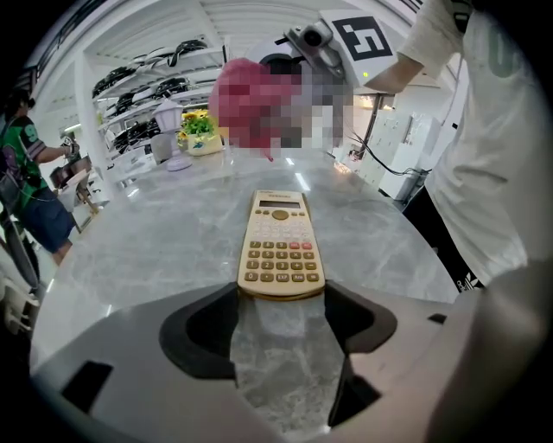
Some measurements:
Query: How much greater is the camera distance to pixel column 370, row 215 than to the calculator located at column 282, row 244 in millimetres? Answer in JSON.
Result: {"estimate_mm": 85}
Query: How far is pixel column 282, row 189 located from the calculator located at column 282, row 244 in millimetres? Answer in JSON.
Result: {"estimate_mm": 149}
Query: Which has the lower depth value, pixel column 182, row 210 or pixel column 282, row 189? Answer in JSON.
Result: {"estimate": "pixel column 182, row 210"}
